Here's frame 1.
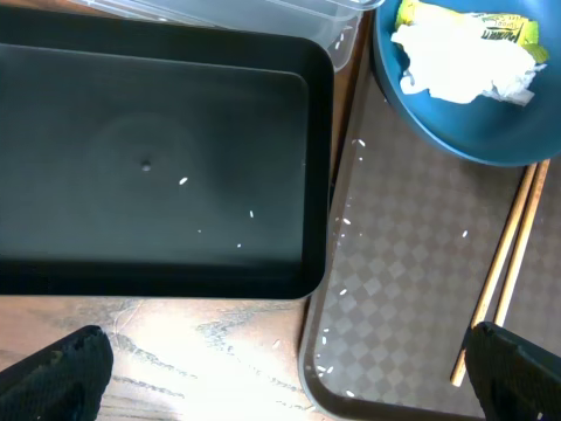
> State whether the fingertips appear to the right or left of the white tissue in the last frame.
Left.
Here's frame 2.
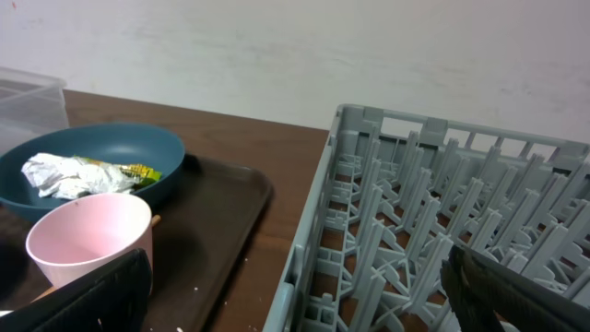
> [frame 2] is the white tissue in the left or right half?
Left.
